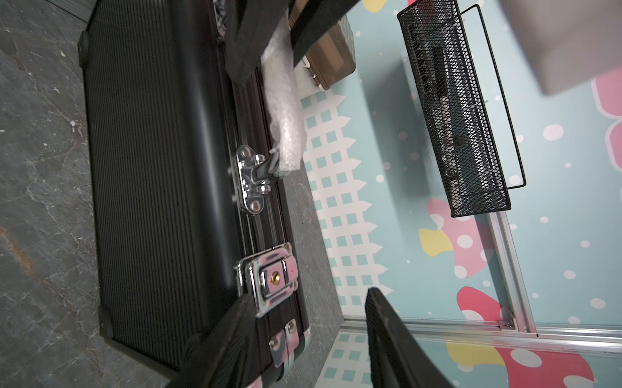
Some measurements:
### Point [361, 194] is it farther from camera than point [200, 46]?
Yes.

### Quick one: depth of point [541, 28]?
~17.4 inches.

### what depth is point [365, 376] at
~20.7 inches.

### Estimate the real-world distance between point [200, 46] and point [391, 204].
~23.0 inches.

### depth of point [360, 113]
~24.2 inches.

